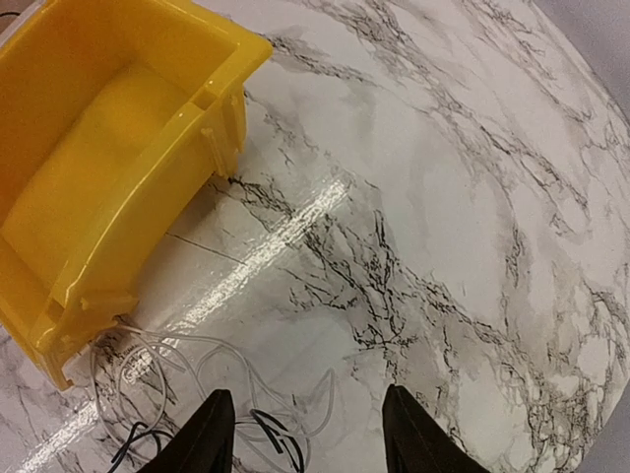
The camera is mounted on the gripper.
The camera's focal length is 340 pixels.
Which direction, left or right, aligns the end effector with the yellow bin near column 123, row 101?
left
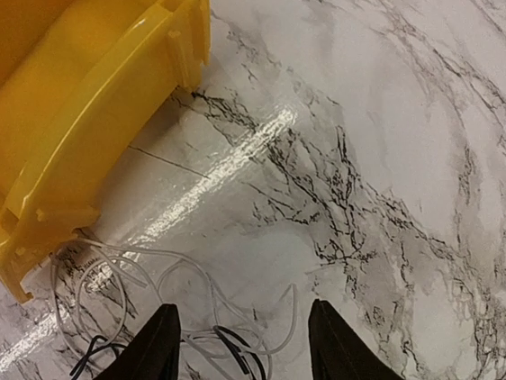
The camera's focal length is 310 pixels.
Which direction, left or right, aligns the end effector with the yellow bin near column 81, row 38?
left
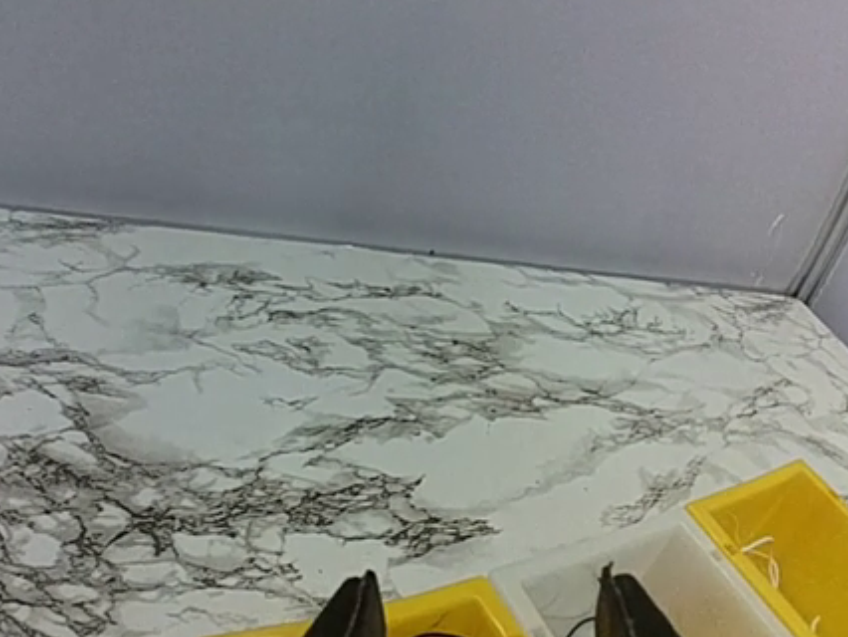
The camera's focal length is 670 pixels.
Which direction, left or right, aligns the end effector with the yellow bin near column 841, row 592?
right
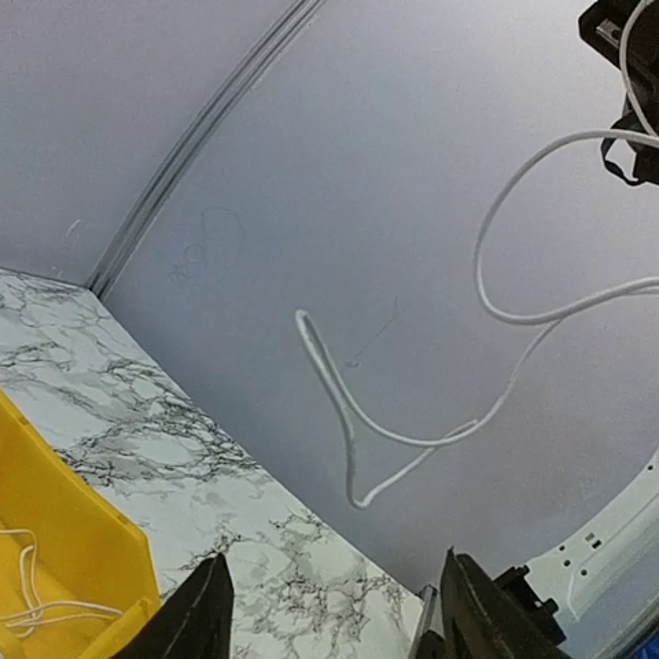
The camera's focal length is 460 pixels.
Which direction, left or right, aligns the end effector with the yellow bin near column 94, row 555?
left
